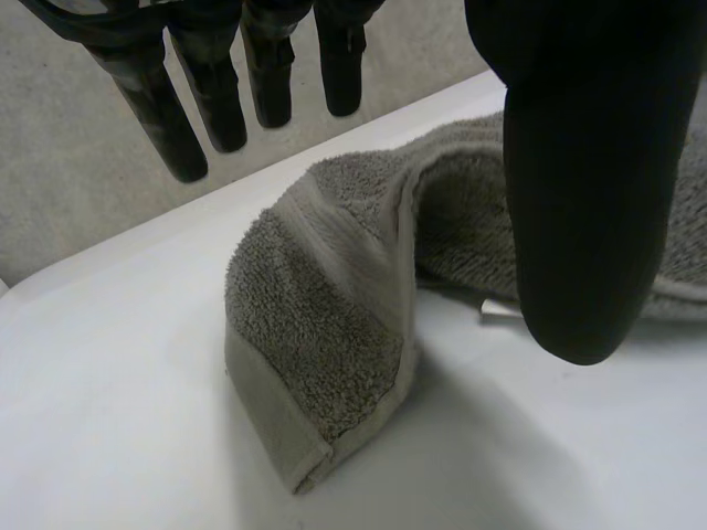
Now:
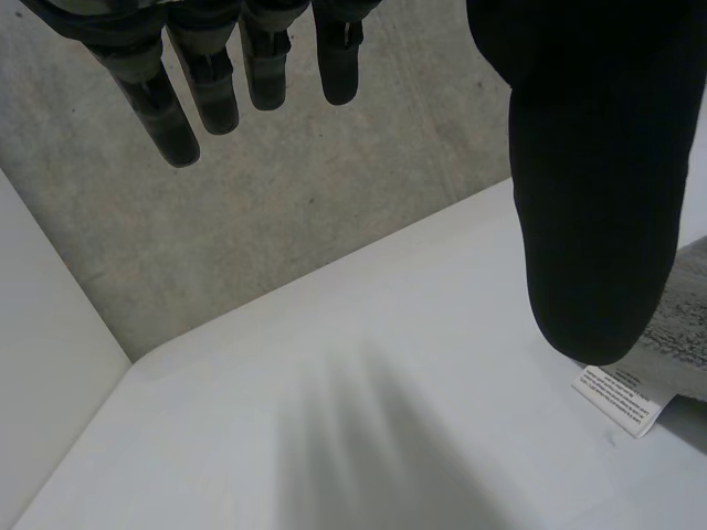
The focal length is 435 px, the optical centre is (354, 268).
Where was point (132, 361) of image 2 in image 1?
[9, 286]
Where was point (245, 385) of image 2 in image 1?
[135, 301]
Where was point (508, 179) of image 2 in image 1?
[424, 99]
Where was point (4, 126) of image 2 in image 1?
out of view
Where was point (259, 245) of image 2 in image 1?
[155, 158]
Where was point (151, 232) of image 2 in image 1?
[21, 136]
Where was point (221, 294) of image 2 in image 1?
[114, 212]
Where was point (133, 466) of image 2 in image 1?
[0, 388]
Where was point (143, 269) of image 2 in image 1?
[13, 181]
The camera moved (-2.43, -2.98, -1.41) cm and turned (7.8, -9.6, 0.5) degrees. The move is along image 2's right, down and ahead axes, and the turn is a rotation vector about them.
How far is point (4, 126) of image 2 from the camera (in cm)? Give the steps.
Same point in image 1: out of view, so can't triangulate
Depth by eye ≈ 55.6 cm
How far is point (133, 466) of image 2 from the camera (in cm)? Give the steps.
Same point in image 1: (0, 388)
Lens distortion: small
Corrected for the turn = (0, 388) rotated by (-7.8, 9.6, -0.5) degrees = (96, 440)
Parallax in x = 96 - 133 = -37 px
Pixels from centre = 96 - 354 = -258 px
Depth = (focal length × move right - pixels from centre × move ahead) / parallax = (435 × (-2.43) - (-258) × (-1.41)) / (-37) = (-1057.05 - 363.78) / (-37) = -1420.83 / (-37) = 38.4 cm
